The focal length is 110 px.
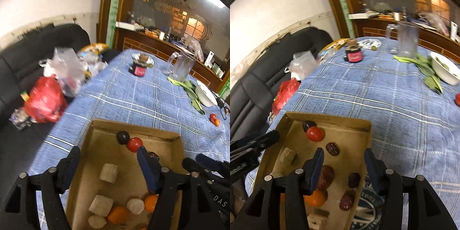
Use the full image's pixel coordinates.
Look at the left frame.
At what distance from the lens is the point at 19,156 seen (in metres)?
0.411

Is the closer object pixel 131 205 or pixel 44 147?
pixel 131 205

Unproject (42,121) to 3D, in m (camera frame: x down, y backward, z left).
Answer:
(0.037, -0.543, 0.428)

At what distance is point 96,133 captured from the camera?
22.7 cm

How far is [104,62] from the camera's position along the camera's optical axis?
2.830 feet

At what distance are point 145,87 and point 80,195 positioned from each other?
1.176 feet

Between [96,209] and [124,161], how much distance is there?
108 millimetres

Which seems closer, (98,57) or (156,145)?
(156,145)

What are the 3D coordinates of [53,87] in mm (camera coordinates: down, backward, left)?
(-157, -533, 344)

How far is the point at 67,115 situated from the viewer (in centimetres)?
23.8

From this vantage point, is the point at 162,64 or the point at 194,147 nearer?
the point at 194,147

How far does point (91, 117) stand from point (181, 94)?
36.5cm

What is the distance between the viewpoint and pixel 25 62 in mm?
544

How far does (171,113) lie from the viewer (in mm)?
304

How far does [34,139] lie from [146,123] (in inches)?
23.71

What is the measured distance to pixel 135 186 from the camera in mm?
169

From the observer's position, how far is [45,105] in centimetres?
48.2

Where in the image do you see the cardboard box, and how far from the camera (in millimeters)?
(162,134), 220 millimeters
